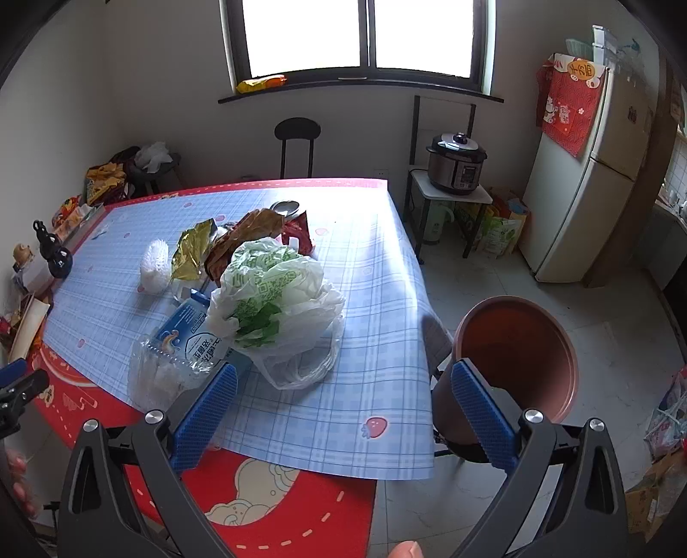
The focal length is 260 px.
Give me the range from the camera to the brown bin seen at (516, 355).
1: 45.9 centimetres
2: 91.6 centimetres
1
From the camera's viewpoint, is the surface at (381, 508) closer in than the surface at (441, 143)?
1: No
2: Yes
2
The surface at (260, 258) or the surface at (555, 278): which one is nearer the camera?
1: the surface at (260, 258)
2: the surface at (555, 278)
1
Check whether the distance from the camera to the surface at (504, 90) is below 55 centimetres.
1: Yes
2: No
2
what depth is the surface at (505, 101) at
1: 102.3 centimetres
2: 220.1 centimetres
1
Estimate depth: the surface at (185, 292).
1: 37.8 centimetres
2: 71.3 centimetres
1
